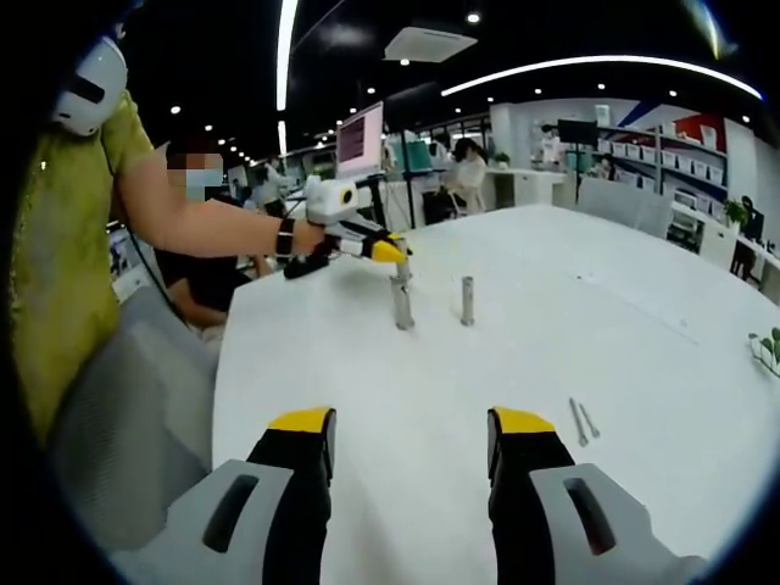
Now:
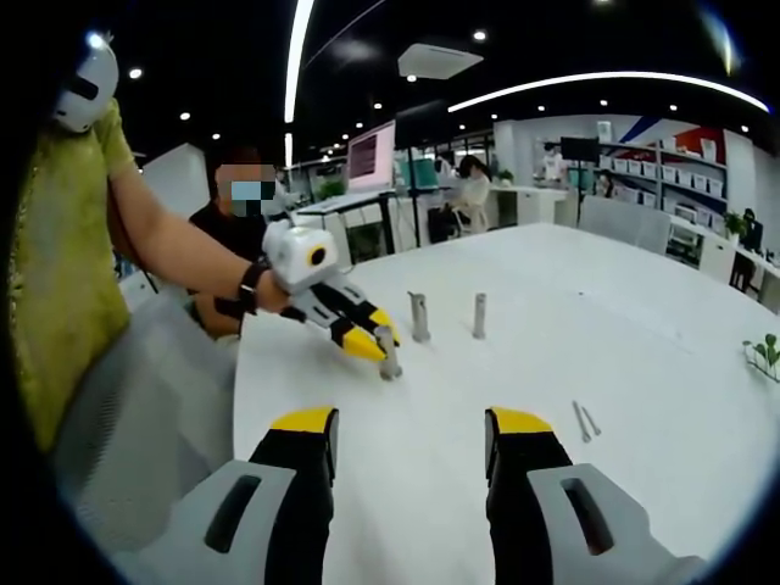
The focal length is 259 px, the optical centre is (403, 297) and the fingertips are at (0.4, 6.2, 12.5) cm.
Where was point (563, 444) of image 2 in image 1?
[565, 444]
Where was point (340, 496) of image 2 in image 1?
[338, 493]
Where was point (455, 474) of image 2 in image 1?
[453, 465]
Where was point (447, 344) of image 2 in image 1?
[435, 331]
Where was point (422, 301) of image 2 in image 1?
[403, 286]
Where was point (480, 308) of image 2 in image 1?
[468, 293]
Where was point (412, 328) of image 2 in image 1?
[396, 315]
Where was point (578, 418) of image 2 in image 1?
[575, 417]
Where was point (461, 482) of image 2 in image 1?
[460, 472]
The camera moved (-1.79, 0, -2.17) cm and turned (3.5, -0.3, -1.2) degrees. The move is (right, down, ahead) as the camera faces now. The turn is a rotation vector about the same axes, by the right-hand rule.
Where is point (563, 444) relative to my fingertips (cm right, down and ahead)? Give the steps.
In image 1: (565, 444)
Lens distortion: too large to triangulate
Estimated depth ≈ 17.2 cm
Right of the camera ≈ 14.5 cm
Down from the camera ≈ 13.3 cm
From the fingertips = (right, down, depth) - fingertips = (14.5, 13.3, 17.2) - (0.4, 6.2, 12.5) = (14.1, 7.1, 4.7) cm
Is that point where the fingertips would close? no
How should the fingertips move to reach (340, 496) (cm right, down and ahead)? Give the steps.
In image 1: (338, 493)
Lens distortion: too large to triangulate
Estimated depth ≈ 15.9 cm
Right of the camera ≈ -5.1 cm
Down from the camera ≈ 16.2 cm
From the fingertips = (right, down, depth) - fingertips = (-5.1, 16.2, 15.9) - (0.4, 6.2, 12.5) = (-5.5, 10.0, 3.4) cm
Is that point where the fingertips would close? no
